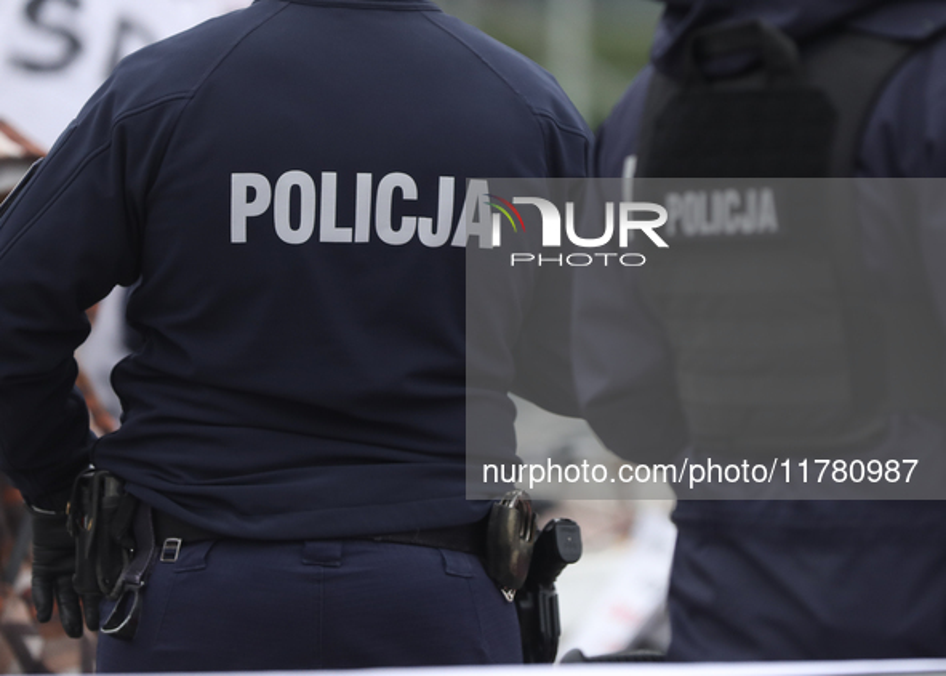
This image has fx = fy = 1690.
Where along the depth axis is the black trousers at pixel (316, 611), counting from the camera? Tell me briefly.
1.51 metres.
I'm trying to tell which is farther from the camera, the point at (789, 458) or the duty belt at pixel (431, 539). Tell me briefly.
The duty belt at pixel (431, 539), I'd say.
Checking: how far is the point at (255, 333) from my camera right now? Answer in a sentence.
That's 1.54 metres.
